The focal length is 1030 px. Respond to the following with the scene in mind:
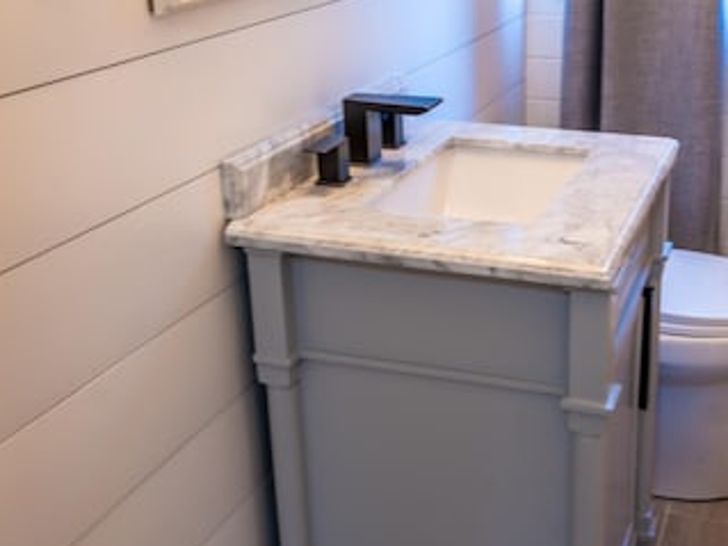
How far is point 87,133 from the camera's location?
116 cm

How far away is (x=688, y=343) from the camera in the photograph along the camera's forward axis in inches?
82.1

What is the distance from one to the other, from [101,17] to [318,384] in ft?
2.02

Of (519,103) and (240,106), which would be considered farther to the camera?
(519,103)

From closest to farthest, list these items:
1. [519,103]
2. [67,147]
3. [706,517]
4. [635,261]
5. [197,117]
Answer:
[67,147]
[197,117]
[635,261]
[706,517]
[519,103]

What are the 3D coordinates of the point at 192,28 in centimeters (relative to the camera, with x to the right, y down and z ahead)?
(-21, -31, 131)

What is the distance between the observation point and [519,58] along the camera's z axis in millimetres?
2611

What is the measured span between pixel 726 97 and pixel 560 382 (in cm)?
141

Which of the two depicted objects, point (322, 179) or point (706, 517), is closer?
point (322, 179)

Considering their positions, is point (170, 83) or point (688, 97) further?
point (688, 97)

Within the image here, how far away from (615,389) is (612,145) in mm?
544

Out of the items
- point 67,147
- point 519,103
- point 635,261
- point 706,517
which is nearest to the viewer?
point 67,147

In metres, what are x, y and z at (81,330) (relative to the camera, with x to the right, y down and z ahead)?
(-0.31, 0.06, 1.20)

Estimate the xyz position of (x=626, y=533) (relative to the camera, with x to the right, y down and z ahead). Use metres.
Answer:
(0.48, 0.48, 1.89)

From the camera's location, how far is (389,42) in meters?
1.84

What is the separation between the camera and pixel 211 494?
150 centimetres

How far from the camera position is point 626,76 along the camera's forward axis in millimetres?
2450

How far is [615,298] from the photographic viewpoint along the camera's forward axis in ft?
4.52

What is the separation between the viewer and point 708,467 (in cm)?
226

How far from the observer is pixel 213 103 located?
138 cm

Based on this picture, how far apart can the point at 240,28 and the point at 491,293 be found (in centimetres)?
49

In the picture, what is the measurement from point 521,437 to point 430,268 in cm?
28

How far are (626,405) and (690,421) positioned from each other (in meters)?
0.59
